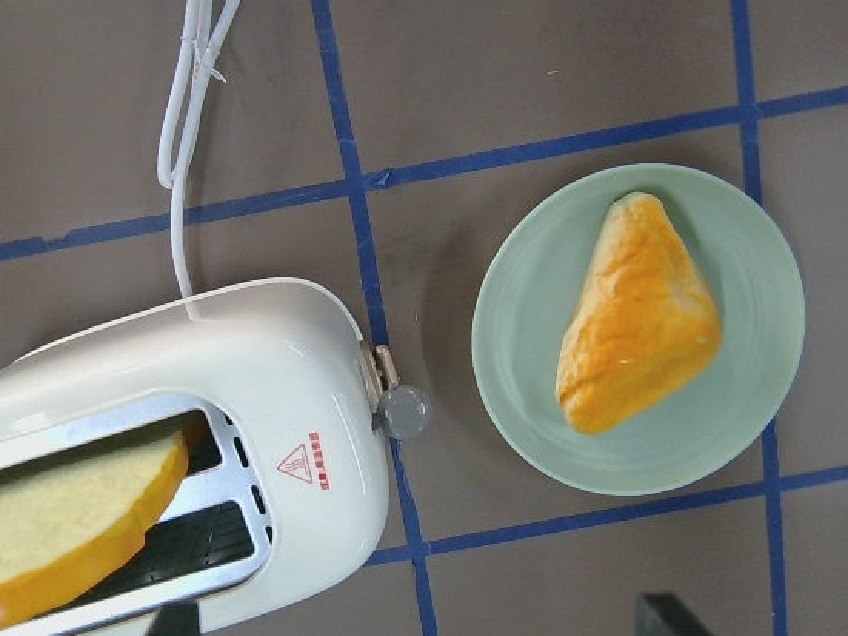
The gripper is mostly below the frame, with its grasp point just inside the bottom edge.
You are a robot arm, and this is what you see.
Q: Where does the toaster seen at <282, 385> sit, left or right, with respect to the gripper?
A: left
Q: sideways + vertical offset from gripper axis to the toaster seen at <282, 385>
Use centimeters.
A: left: 4.4; up: 3.4
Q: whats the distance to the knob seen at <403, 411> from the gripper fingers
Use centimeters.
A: 15.6
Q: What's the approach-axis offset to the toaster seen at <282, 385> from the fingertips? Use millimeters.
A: 127
